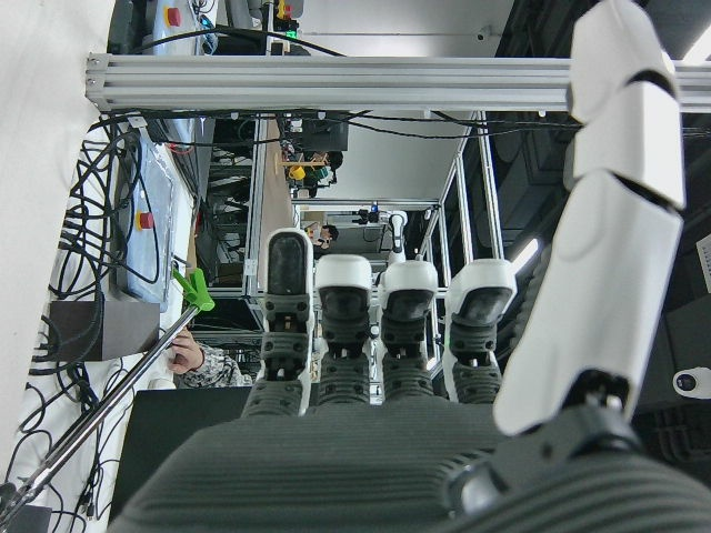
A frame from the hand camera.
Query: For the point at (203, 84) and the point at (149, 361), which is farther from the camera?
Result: The point at (149, 361) is deeper.
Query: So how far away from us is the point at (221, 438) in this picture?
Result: About 10.4 cm from the camera.
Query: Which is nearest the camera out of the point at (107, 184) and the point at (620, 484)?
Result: It looks like the point at (620, 484) is nearer.
